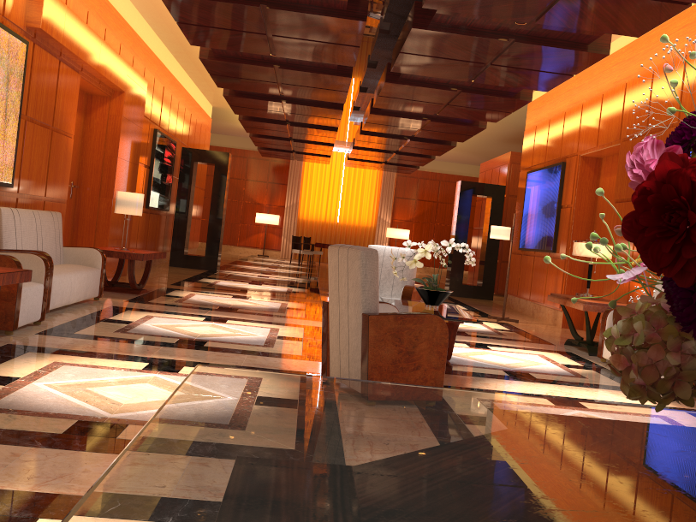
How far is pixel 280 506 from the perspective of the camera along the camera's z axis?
0.75 meters

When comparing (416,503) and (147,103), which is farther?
(147,103)

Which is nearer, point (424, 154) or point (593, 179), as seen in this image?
point (593, 179)

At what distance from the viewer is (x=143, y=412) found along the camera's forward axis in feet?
13.0

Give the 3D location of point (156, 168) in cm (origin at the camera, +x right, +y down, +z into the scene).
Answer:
(-354, -172, 1414)

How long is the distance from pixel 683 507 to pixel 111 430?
3139 millimetres

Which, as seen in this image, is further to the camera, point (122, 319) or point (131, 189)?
point (131, 189)

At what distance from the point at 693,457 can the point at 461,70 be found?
8.92 metres

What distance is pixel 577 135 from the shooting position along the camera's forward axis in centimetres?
1148

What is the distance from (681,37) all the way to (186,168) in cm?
1033

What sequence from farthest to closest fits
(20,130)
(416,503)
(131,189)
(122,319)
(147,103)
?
(147,103), (131,189), (20,130), (122,319), (416,503)

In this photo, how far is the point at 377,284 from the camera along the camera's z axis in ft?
15.1

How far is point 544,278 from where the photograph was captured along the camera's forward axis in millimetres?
12353

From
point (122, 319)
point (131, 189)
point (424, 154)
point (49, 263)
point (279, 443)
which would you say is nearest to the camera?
point (279, 443)

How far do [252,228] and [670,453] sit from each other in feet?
87.6

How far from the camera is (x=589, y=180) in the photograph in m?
11.4

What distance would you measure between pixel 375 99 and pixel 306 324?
17.8ft

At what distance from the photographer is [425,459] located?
3.13 feet

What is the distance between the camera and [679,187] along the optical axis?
638 mm

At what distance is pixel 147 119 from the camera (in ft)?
43.8

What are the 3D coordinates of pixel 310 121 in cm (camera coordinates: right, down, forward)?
(-77, -286, 1555)

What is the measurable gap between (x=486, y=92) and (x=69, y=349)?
7.38 meters

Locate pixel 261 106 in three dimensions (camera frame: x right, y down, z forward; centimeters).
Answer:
(-162, -291, 1430)
